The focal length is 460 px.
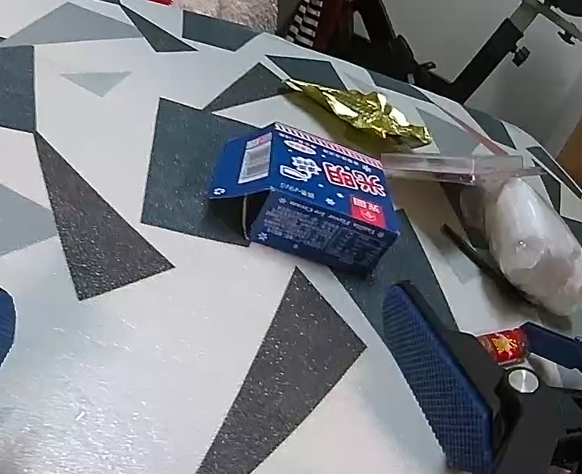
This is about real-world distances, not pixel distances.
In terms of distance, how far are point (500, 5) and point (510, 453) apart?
143.4cm

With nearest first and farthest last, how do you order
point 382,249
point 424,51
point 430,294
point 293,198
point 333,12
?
point 293,198 < point 382,249 < point 430,294 < point 333,12 < point 424,51

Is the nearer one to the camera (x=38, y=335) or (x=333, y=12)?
(x=38, y=335)

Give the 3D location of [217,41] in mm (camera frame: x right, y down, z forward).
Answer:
(-80, -222, 480)

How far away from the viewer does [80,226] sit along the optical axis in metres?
0.221

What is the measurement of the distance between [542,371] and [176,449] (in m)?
0.258

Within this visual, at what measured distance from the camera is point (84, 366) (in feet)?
0.562

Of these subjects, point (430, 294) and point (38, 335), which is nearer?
point (38, 335)

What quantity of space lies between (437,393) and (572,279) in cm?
28.4

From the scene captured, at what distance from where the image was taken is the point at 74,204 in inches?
8.98

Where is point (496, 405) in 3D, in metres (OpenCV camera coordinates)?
(0.041, 0.033, 0.078)

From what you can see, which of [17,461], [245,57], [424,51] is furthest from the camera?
[424,51]

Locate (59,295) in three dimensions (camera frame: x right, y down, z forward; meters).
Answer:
(-0.103, 0.030, 0.188)

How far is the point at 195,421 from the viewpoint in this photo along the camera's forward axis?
177 millimetres

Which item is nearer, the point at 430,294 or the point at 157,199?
the point at 157,199

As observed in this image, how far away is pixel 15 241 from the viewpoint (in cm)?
19.4

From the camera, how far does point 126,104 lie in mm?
318

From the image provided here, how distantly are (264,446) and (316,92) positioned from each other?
0.327 metres

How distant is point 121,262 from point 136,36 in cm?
30.0

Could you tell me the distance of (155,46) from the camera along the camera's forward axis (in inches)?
16.26

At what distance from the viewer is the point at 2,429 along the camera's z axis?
136 mm

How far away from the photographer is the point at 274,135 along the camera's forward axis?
11.24 inches

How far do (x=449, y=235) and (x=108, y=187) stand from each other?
266 millimetres
